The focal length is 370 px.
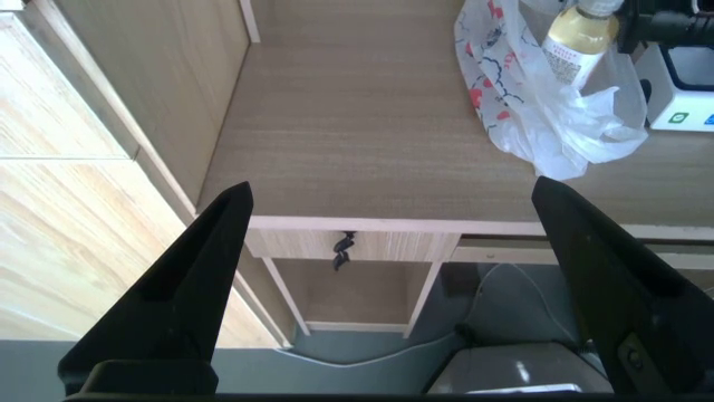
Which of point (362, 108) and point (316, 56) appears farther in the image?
point (316, 56)

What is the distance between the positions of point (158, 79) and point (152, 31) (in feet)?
0.14

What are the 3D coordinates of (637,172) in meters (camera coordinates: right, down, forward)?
(0.353, -0.049, 0.462)

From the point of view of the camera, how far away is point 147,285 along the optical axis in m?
0.08

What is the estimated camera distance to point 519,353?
3.348 ft

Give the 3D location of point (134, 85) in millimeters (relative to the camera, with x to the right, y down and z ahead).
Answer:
(-188, -106, 308)

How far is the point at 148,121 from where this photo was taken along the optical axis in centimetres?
33.1

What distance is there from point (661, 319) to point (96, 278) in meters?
0.68

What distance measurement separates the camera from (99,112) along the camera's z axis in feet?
0.92

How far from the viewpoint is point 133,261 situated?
0.51 metres

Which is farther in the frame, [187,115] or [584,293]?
[187,115]

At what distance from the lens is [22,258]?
0.51 metres

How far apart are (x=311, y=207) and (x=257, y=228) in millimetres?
72

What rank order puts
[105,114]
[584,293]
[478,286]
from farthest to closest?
[478,286]
[105,114]
[584,293]

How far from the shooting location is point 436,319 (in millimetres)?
1074

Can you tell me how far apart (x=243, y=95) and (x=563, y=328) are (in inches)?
41.27

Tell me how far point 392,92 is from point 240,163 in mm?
241

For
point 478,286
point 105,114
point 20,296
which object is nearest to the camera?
point 105,114

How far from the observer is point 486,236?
0.52 metres

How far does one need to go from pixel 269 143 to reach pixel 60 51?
0.25 metres

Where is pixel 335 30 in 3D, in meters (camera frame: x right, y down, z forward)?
(-0.038, -0.307, 0.625)

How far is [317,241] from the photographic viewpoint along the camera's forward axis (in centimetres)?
48.9
